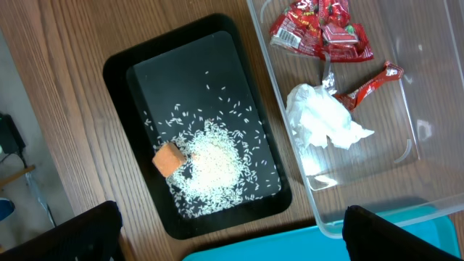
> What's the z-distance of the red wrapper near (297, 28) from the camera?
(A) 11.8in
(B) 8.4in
A
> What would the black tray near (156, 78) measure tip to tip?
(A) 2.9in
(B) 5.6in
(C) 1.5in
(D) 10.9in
D
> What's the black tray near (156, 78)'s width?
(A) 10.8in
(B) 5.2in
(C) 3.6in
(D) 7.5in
D
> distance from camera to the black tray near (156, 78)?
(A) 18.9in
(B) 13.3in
B
